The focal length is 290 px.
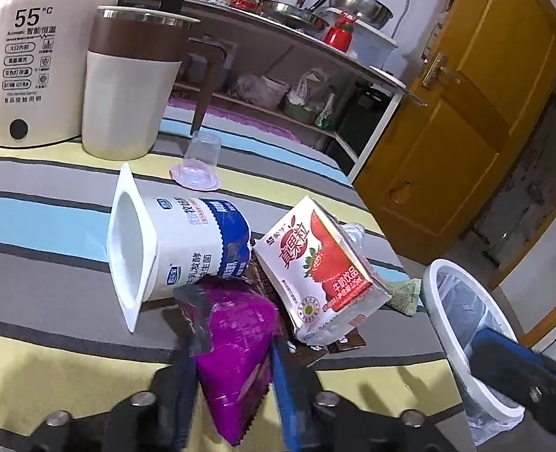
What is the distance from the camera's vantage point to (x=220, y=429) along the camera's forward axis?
0.280ft

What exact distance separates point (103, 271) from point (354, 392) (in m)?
0.162

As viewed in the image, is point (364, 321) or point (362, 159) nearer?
point (364, 321)

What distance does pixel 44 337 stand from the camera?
0.304 feet

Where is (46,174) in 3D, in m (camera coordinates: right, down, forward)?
(-0.180, -0.049, 0.173)

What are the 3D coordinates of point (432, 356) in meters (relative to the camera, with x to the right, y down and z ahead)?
(0.138, 0.105, 0.206)

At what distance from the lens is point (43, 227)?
0.137 metres

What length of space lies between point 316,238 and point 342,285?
1.20 inches

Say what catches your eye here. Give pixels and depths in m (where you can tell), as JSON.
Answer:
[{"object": "white yogurt cup", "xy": [175, 250], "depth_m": 0.113}, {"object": "small clear cup", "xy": [201, 158]}, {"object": "striped table", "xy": [5, 316], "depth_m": 0.088}, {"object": "cream kettle", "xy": [43, 66], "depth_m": 0.156}, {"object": "purple wrapper", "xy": [236, 353], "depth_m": 0.094}, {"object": "cream jug", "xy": [132, 85], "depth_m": 0.186}]

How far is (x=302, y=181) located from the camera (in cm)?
33.9

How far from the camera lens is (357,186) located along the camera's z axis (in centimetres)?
125.8

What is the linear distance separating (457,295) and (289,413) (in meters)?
0.434

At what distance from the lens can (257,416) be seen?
113mm

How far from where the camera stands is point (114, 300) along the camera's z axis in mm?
127

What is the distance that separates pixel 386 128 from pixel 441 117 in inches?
10.99

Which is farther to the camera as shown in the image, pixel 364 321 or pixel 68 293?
pixel 364 321

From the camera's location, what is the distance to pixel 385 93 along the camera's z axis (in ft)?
4.052

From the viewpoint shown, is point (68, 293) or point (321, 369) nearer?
point (68, 293)
